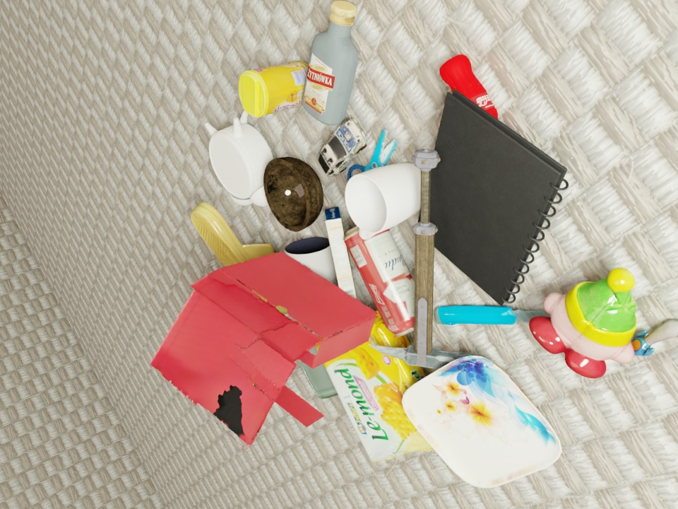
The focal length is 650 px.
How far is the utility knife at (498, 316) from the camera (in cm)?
85.3
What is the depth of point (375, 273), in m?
0.91
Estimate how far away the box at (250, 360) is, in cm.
90.8
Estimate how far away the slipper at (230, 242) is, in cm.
122.6
